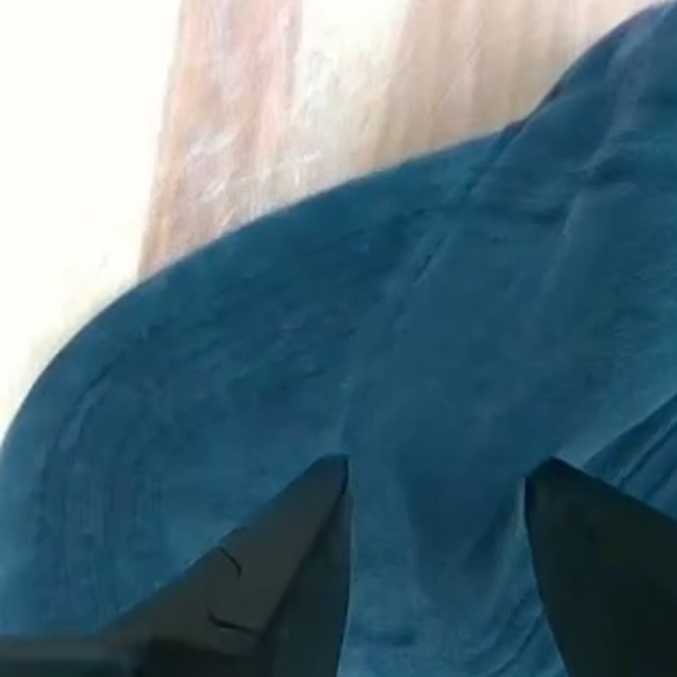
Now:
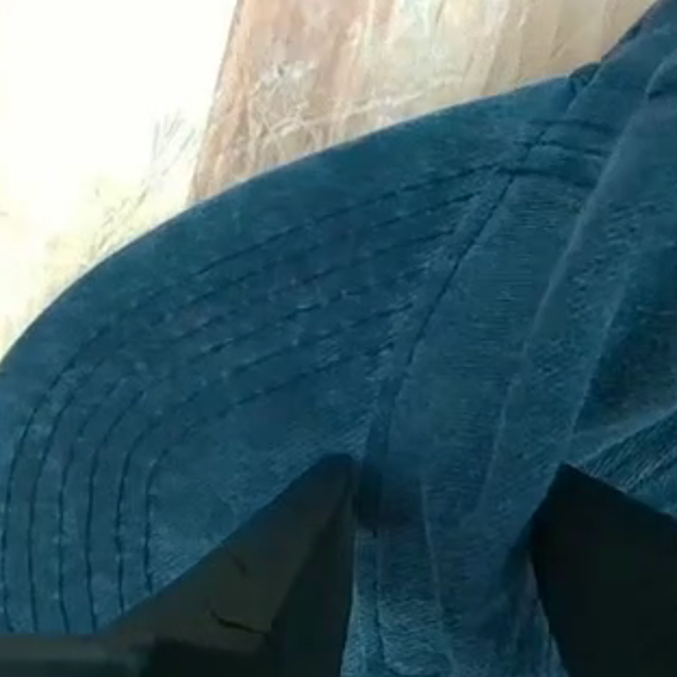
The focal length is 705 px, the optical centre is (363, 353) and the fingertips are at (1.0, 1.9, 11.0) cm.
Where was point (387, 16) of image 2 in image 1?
[291, 89]
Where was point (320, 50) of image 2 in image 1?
[239, 122]
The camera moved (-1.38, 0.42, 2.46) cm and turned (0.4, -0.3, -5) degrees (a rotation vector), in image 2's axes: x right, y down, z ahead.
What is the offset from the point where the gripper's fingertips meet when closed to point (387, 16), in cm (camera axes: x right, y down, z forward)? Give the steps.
Same point in image 1: (291, 89)
Lens distortion: small
Corrected for the turn = (291, 89) rotated by (-0.4, 0.3, 5) degrees = (318, 90)
Disparity in y = 90 - 16 = 74 px
Pixels from centre = 90 - 353 = -263 px
Depth = (focal length * move down - pixels from centre * move ahead) / disparity = (705 * 0.42 - (-263) * 2.46) / 74 = (296.1 - (-646.98)) / 74 = 943.08 / 74 = 12.7 cm
Right of the camera = (x - centre x) * depth / focal length = (387 - 363) * 12.7 / 705 = 0.4 cm
Down from the camera = (y - centre y) * depth / focal length = (16 - 353) * 12.7 / 705 = -6.1 cm
Offset = (right, down, depth) - fingertips = (0.4, -6.1, 12.7) - (1.0, 1.9, 11.0) = (-0.6, -8.0, 1.7) cm
Would closing now pinch that exact spot? no
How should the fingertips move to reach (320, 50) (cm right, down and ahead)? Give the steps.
Same point in image 1: (239, 122)
Lens distortion: small
Corrected for the turn = (239, 122) rotated by (-0.4, 0.3, 5) degrees = (263, 118)
Disparity in y = 118 - 50 = 68 px
Pixels from centre = 118 - 353 = -235 px
Depth = (focal length * move down - pixels from centre * move ahead) / disparity = (705 * 0.42 - (-235) * 2.46) / 68 = (296.1 - (-578.1)) / 68 = 874.2 / 68 = 12.9 cm
Right of the camera = (x - centre x) * depth / focal length = (320 - 363) * 12.9 / 705 = -0.8 cm
Down from the camera = (y - centre y) * depth / focal length = (50 - 353) * 12.9 / 705 = -5.5 cm
Offset = (right, down, depth) - fingertips = (-0.8, -5.5, 12.9) - (1.0, 1.9, 11.0) = (-1.8, -7.4, 1.9) cm
Would closing now pinch that exact spot? no
